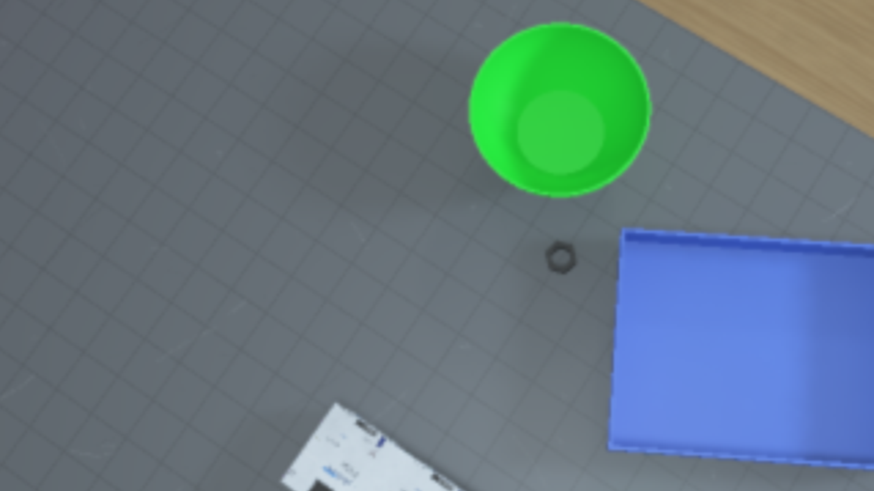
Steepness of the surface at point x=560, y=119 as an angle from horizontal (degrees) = 0
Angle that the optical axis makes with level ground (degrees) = 77
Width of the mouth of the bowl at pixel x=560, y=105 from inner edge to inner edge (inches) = 3.7
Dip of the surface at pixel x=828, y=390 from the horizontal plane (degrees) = 0
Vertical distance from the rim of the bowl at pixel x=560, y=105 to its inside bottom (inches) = 1.7
